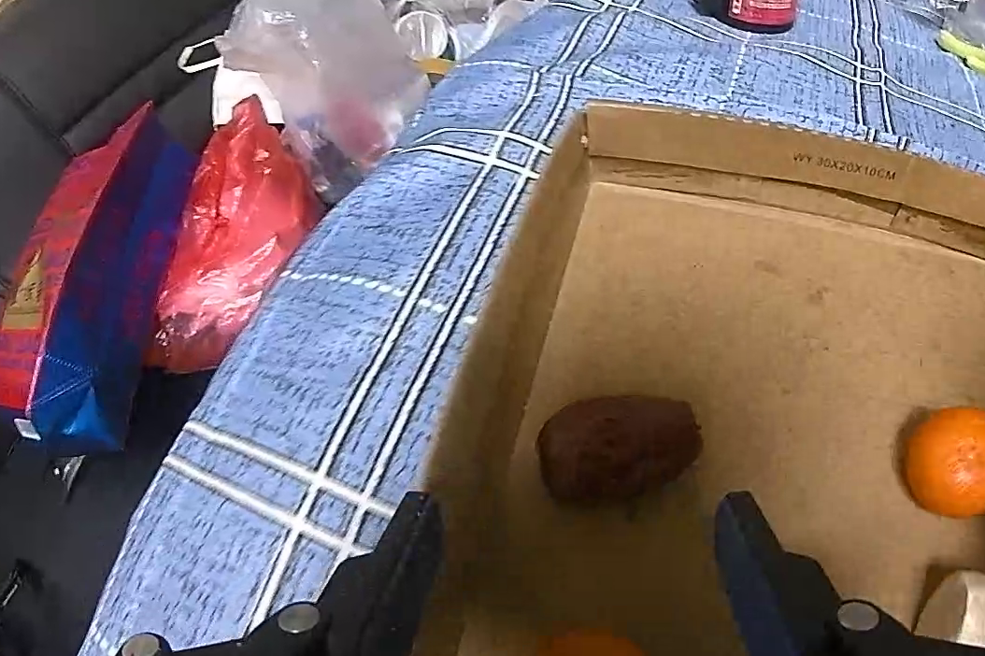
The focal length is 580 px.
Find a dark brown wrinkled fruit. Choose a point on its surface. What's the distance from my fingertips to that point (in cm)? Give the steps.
Where the fingertips would meet: pixel (578, 501), depth ≈ 13.1 cm
Dark brown wrinkled fruit: pixel (617, 450), depth ≈ 14.4 cm
Ahead = object depth − fingertip depth = 14.4 − 13.1 = 1.3 cm
Right of the fingertips ≈ 1.0 cm
Down from the fingertips ≈ -1.0 cm
Straight-line distance = √(ahead² + right² + down²) = √(1.3² + 1.0² + (-1.0)²) = 1.9 cm
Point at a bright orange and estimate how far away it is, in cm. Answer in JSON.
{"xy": [956, 461], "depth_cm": 13.7}
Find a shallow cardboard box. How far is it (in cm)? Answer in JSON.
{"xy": [806, 162], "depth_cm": 19.5}
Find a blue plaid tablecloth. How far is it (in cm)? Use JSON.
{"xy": [359, 321], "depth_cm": 18.4}
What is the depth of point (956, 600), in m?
0.115
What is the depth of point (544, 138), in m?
0.231
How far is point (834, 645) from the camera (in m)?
0.069
